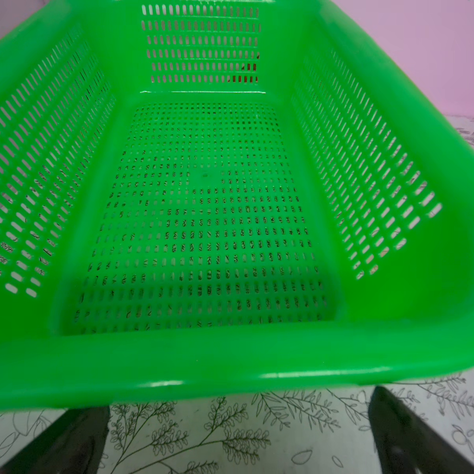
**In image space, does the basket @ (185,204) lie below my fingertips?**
No.

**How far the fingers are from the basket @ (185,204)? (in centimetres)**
Around 16.7 cm.

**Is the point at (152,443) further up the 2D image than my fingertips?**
No.

